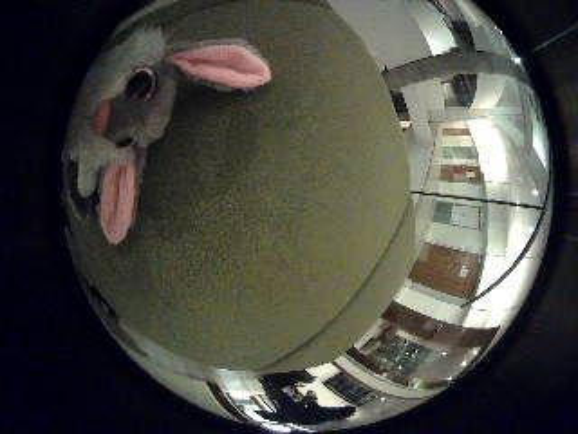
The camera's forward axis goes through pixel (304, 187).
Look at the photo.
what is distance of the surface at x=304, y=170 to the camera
5.6 inches.
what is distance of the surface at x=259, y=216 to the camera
4.7 inches.
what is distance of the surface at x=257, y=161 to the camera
4.5 inches.
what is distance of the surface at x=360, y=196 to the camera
7.8 inches.
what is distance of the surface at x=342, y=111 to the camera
6.6 inches.
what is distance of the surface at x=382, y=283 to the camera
12.5 inches.
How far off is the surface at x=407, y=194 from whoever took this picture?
13.3 inches.
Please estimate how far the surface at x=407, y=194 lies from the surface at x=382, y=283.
11.1 inches.
